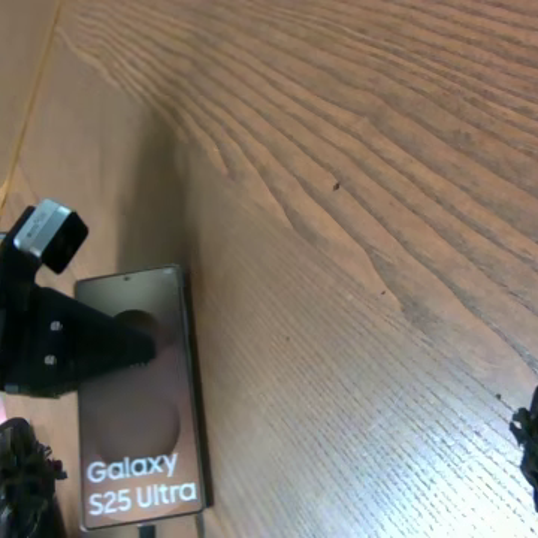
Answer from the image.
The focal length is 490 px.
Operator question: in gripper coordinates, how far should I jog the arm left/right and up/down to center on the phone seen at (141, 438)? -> 7.9cm left, 15.6cm down
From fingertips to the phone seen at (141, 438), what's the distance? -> 23.9cm
